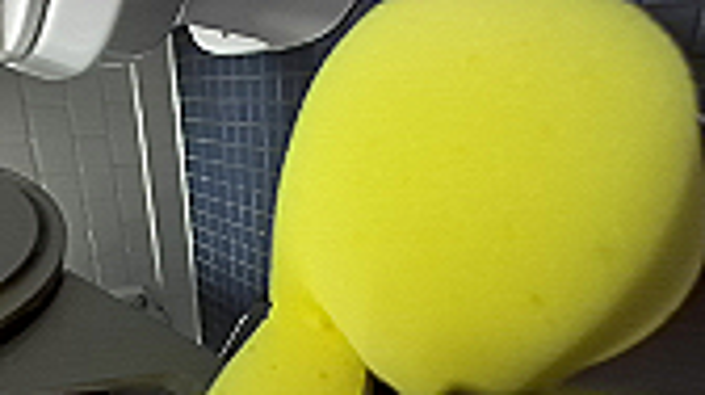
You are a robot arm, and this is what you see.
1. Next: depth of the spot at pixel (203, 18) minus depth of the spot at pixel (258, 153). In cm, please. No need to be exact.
-30cm, approximately.
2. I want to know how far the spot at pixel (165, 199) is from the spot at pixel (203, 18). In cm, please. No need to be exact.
roughly 66cm
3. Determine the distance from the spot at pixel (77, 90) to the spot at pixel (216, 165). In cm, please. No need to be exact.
Close to 36cm.
